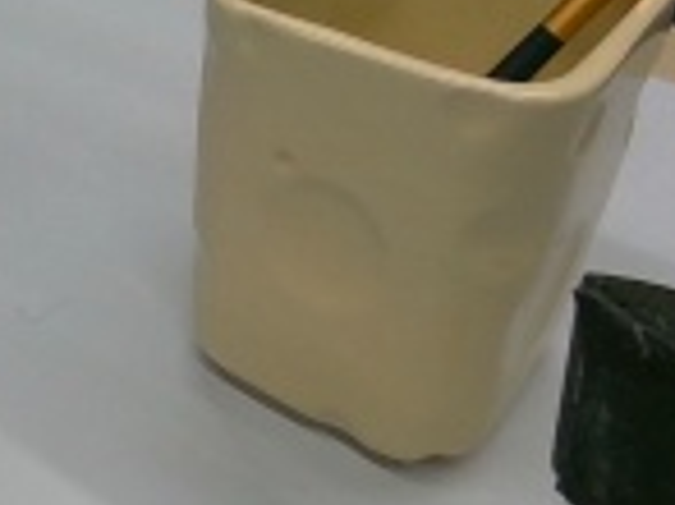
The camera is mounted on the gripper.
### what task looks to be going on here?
Unclear, maybe putting things in a holder

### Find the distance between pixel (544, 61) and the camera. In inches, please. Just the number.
9.5

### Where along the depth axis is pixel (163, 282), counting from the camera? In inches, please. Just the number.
11.7

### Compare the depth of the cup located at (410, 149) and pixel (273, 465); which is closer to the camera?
cup located at (410, 149)

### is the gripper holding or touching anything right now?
Nothing can be seen held in the gripper in this view.

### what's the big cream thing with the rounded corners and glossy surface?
It's a squarish cup or holder, probably glazed ceramic.

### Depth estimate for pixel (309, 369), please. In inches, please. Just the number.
9.7

